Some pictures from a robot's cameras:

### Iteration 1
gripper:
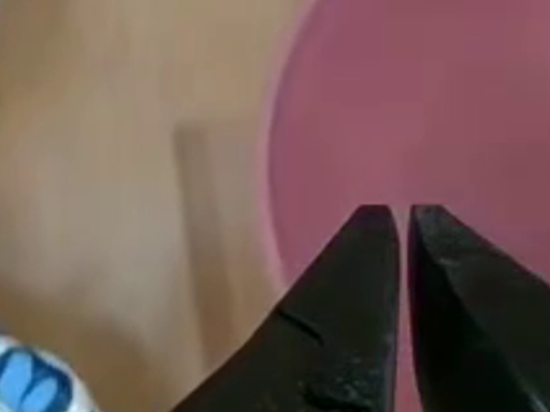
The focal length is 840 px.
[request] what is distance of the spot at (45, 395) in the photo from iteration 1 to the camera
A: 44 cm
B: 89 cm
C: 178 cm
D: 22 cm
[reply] D
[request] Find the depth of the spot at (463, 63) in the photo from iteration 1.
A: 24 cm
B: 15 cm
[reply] A

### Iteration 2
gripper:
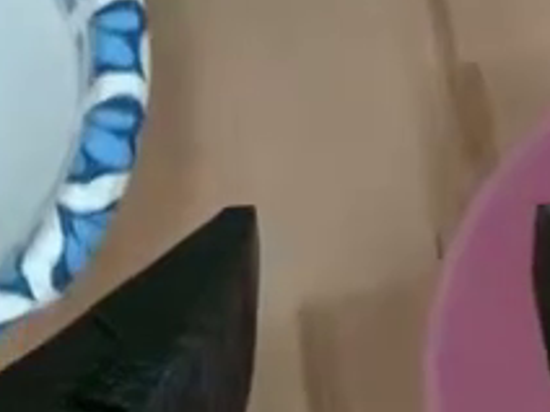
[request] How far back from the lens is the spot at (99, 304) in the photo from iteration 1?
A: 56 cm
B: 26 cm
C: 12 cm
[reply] B
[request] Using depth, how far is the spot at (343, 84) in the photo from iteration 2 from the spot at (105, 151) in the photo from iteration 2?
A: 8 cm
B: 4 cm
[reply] A
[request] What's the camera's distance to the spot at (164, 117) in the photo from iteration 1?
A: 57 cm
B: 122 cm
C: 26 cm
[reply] C
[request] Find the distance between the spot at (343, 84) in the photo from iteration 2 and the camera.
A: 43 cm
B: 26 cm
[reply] B
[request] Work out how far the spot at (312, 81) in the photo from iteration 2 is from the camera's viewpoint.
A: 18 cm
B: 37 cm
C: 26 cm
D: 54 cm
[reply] C
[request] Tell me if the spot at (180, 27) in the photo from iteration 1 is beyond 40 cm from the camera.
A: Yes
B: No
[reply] B
